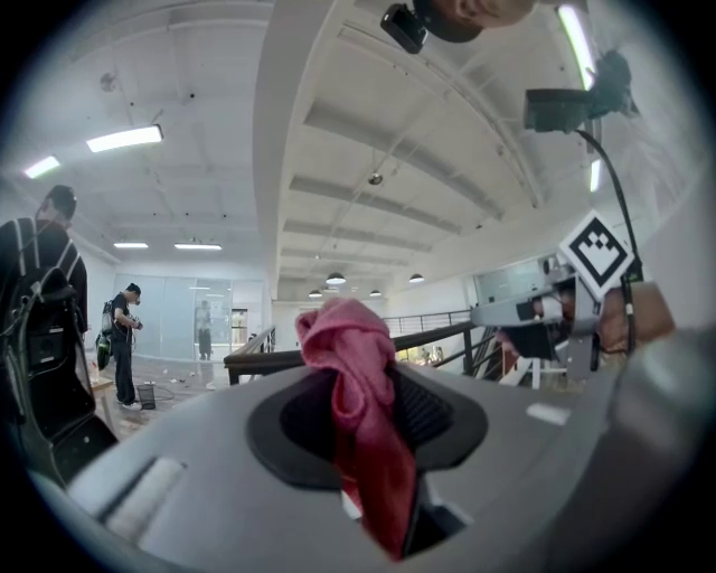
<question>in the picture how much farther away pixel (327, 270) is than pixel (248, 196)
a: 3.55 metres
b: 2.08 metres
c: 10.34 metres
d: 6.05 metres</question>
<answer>a</answer>
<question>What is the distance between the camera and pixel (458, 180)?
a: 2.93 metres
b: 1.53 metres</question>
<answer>a</answer>
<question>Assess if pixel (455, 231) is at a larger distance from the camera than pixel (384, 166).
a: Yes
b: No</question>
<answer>a</answer>
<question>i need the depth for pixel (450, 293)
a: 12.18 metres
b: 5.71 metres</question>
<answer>b</answer>
